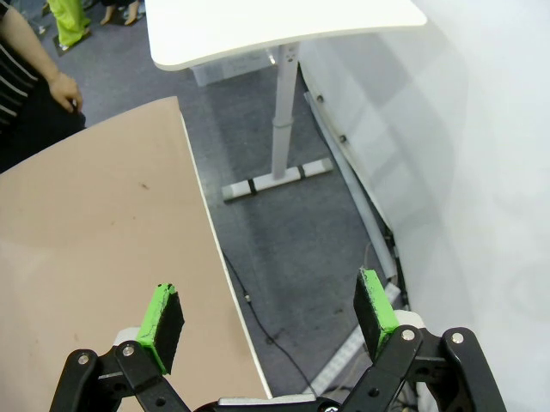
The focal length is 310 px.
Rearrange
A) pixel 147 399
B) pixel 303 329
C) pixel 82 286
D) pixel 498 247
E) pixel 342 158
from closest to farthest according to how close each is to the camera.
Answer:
pixel 147 399 < pixel 82 286 < pixel 498 247 < pixel 303 329 < pixel 342 158

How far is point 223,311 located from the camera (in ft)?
1.157

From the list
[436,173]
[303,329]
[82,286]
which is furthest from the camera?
[303,329]

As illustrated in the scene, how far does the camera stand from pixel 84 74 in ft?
5.341

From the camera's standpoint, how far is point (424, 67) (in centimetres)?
74.8

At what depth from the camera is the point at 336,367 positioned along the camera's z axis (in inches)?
45.07

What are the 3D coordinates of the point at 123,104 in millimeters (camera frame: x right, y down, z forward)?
(-858, -608, 1537)

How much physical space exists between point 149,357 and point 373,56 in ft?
3.731

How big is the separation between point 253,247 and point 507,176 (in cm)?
99.4

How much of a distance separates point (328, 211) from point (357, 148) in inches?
12.42

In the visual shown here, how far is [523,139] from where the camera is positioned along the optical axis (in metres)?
0.493

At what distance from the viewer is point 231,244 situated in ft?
4.287

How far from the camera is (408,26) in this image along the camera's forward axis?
0.584m

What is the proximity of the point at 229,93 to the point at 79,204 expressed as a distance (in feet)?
4.469

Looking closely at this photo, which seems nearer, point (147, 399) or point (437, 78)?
point (147, 399)

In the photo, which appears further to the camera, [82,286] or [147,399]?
[82,286]

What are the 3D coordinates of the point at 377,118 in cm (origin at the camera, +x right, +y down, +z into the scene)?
(38.9, -35.5, 110.6)

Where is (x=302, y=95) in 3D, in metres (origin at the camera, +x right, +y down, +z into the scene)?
(0.151, -0.641, 1.627)

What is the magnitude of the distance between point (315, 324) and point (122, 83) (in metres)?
1.682

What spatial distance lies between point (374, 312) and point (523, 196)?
0.678 m

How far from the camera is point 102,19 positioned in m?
1.855

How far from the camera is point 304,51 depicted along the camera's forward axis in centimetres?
155.6

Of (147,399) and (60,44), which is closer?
(147,399)
